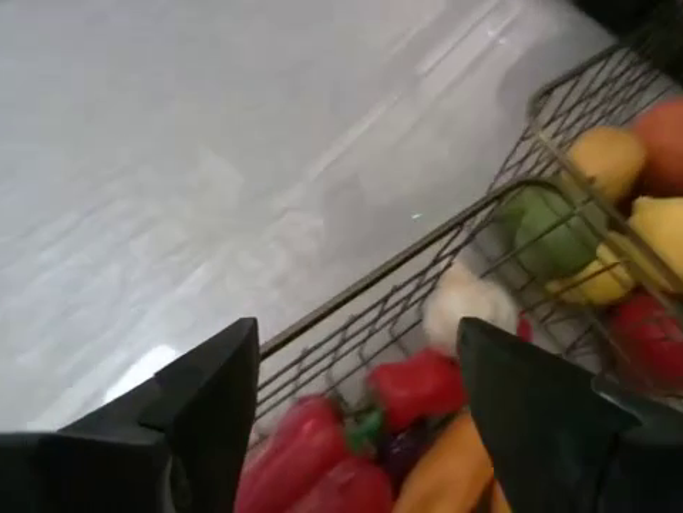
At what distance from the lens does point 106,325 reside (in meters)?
0.26

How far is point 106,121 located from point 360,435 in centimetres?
26.0

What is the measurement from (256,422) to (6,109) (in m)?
0.26

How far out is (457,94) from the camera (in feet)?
1.29

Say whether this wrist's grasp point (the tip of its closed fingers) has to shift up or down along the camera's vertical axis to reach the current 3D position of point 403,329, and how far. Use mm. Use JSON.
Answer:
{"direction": "down", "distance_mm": 27}

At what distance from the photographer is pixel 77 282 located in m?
0.26

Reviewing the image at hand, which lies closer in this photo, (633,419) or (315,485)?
(633,419)

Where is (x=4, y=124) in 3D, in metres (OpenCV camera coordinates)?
(-0.220, -0.086, 0.288)

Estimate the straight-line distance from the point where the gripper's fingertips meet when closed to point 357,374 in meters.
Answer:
0.18

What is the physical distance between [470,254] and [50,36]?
0.34 meters

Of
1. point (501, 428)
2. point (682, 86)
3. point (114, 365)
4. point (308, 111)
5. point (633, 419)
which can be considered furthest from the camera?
point (682, 86)

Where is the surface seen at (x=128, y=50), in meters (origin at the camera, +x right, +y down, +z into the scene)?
(-0.158, -0.152, 0.332)

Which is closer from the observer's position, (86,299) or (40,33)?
(86,299)

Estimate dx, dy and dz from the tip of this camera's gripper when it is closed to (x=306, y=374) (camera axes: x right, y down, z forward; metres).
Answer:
(-0.025, 0.050, 0.165)

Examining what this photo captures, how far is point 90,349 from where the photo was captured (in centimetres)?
25.0

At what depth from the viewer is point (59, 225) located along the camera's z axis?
10.70 inches

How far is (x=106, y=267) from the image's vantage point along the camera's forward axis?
27.0 centimetres

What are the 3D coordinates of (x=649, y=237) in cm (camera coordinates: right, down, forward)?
(18.0, -1.1, 27.8)

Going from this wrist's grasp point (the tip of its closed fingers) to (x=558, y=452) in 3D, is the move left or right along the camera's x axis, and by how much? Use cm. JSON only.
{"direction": "right", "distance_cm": 2.9}

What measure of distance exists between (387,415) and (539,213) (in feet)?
0.53

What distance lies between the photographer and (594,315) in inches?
12.44

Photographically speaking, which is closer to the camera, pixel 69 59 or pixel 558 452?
pixel 558 452

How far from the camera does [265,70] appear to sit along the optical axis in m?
0.35

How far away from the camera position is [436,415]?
23.5 centimetres

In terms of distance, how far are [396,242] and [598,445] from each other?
0.26 m

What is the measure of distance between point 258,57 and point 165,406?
345mm

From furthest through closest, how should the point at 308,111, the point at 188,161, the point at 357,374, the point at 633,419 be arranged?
the point at 308,111
the point at 188,161
the point at 357,374
the point at 633,419
